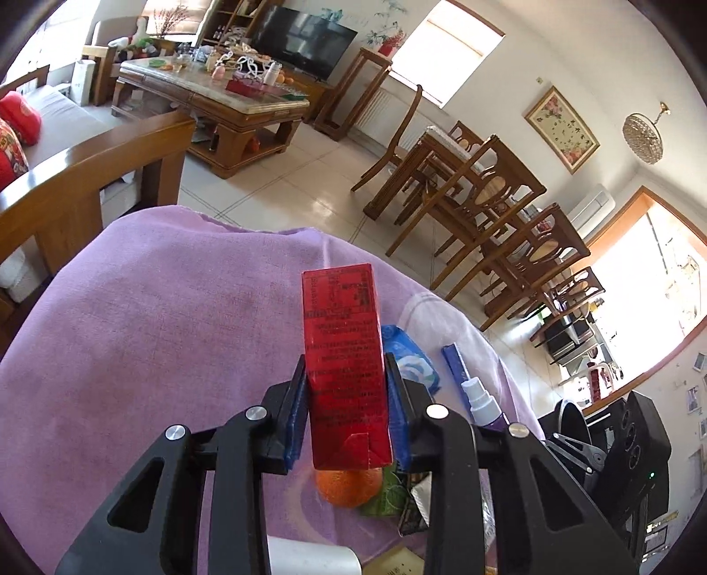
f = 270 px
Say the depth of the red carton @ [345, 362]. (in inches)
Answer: 4.0
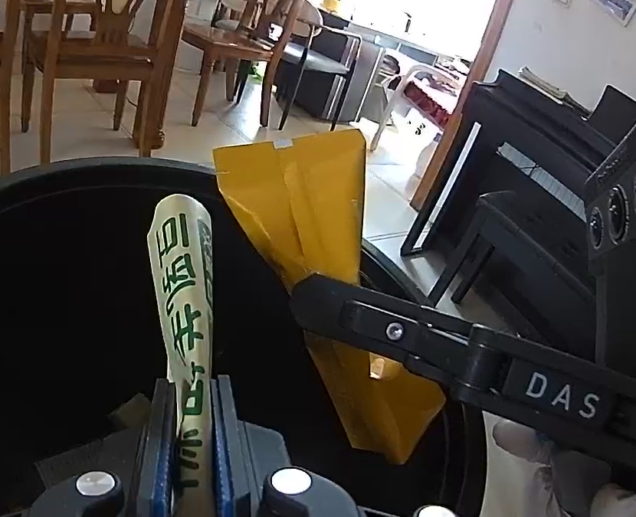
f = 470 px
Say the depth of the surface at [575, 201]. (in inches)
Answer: 61.2
